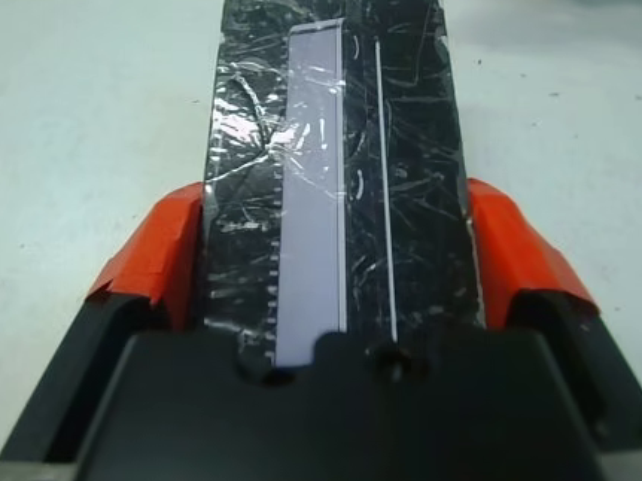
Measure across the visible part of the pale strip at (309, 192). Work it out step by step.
Real size ≈ 1.5 cm
Endpoints: (284, 193), (345, 192)
Size in pixels = √((345 - 284)² + (193 - 192)²) = 61 px
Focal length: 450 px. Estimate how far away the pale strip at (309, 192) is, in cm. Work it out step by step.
Distance from the camera = focal length · real size / size in pixels = 450 · 1.5 / 61 = 11.1 cm
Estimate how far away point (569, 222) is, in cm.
14.5
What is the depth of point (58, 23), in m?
0.18
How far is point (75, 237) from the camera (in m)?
0.12
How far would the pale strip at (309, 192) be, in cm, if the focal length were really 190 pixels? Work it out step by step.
Distance from the camera = focal length · real size / size in pixels = 190 · 1.5 / 61 = 4.7 cm
